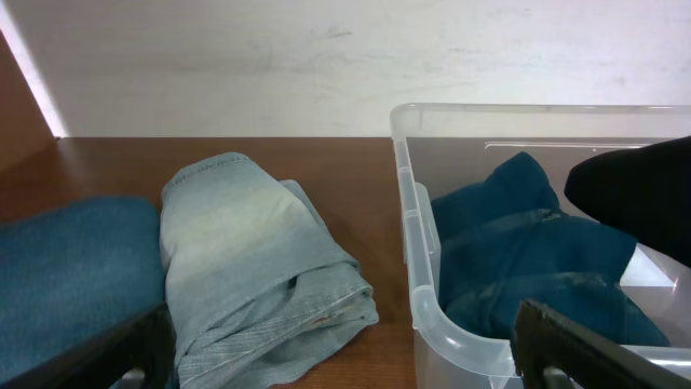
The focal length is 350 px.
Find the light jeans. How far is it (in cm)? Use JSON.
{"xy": [270, 292], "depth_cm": 26.0}
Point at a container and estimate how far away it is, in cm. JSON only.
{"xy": [455, 138], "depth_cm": 35.6}
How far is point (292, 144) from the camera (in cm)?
60.2
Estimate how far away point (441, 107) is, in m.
0.34
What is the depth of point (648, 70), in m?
0.55
